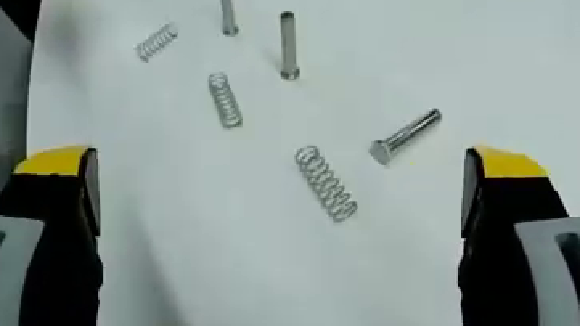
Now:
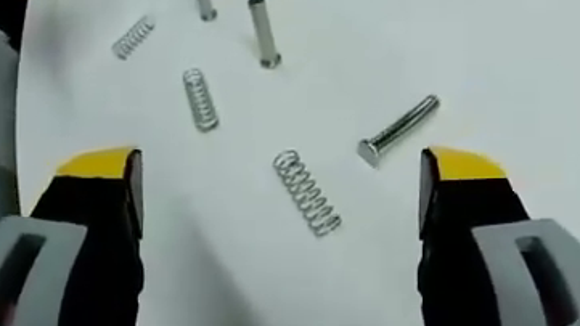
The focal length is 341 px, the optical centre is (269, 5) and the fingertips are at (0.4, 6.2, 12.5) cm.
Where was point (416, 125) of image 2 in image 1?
[422, 133]
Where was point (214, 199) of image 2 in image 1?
[238, 186]
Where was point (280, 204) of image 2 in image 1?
[300, 193]
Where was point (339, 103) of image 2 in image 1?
[353, 111]
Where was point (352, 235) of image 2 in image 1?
[365, 222]
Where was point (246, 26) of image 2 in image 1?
[269, 41]
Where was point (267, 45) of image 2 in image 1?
[290, 59]
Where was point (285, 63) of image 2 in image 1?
[303, 76]
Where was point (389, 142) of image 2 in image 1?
[401, 144]
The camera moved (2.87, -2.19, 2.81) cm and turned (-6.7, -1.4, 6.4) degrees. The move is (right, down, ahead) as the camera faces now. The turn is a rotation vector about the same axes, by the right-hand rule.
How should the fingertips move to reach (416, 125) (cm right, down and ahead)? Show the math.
In image 1: (422, 133)
Lens distortion: significant, but it mostly cancels in the depth
Corrected for the turn = (422, 133) rotated by (6.7, 1.4, -6.4) degrees = (438, 73)
Parallax in y = 73 - 125 = -52 px
Pixels from centre = 73 - 5 = 68 px
Depth = (focal length * move down - pixels from centre * move ahead) / parallax = (341 * (-2.19) - 68 * 2.81) / (-52) = (-746.79 - 191.08) / (-52) = -937.87 / (-52) = 18.0 cm
Right of the camera: about 8.7 cm
Down from the camera: about 7.1 cm
From the fingertips = (right, down, depth) - fingertips = (8.7, 7.1, 18.0) - (0.4, 6.2, 12.5) = (8.3, 0.9, 5.5) cm
Is that point where the fingertips would close? no
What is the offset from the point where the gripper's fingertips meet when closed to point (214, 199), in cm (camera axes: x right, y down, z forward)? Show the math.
In image 1: (238, 186)
Lens distortion: too large to triangulate
Depth: about 17.2 cm
Right of the camera: about -3.2 cm
Down from the camera: about 11.2 cm
From the fingertips = (right, down, depth) - fingertips = (-3.2, 11.2, 17.2) - (0.4, 6.2, 12.5) = (-3.6, 5.0, 4.7) cm
Is that point where the fingertips would close? no
